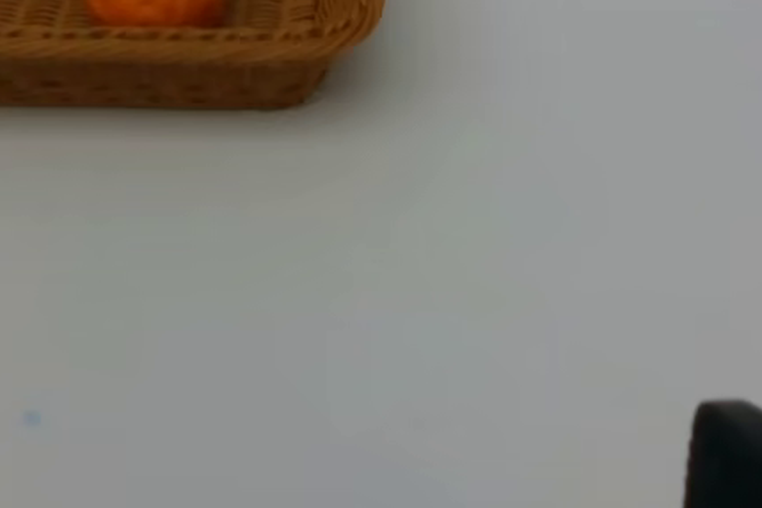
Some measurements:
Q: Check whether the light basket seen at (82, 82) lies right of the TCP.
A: no
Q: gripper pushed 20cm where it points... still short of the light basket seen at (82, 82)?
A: yes
